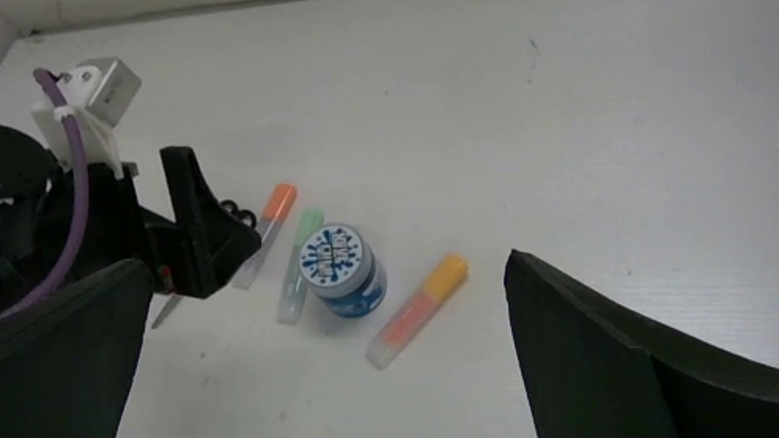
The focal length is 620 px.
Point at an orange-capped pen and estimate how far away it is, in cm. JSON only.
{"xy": [284, 196], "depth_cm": 66.1}
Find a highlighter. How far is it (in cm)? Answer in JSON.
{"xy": [447, 274], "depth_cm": 55.4}
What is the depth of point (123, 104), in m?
0.389
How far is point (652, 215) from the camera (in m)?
0.542
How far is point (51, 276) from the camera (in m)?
0.320
